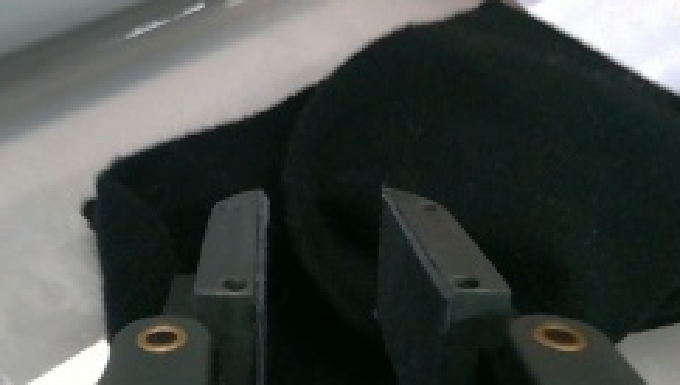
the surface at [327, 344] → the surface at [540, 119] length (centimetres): 7.6
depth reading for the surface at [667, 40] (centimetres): 22.4
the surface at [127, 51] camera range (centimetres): 16.5
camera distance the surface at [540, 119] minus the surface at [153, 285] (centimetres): 4.0
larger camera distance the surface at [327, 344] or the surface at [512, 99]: surface at [512, 99]
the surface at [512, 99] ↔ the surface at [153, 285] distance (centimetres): 9.7
